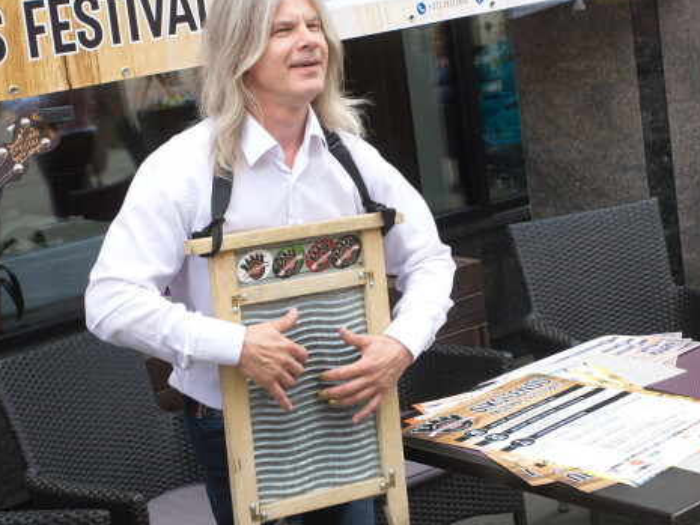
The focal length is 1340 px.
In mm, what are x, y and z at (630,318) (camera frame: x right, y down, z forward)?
(1036, 206, 5030)

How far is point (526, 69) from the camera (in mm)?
5932

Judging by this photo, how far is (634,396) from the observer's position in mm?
3171

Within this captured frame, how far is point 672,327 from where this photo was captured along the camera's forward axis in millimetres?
5080

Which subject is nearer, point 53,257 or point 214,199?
point 214,199

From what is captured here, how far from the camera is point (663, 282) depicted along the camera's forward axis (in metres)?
5.08

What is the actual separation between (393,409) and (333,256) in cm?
37

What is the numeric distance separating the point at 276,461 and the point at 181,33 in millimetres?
1589

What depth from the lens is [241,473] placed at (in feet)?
8.98

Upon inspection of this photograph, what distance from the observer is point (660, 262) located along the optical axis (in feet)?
16.7

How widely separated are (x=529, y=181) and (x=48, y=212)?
7.03 feet

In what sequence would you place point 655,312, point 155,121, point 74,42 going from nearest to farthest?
1. point 74,42
2. point 655,312
3. point 155,121

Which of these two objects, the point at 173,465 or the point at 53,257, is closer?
the point at 173,465

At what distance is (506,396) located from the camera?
3.28 meters

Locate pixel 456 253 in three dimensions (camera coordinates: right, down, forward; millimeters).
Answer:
(561, -48, 7096)

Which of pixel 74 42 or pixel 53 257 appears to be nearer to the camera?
pixel 74 42

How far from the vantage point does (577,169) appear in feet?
19.3

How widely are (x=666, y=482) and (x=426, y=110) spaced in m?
4.82

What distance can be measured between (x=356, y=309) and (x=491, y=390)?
623 mm

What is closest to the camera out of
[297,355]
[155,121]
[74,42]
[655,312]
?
[297,355]

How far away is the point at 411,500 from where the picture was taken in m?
4.01

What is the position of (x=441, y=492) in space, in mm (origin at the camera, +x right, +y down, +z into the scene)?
(276, 695, 4088)

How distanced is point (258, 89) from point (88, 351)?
131cm
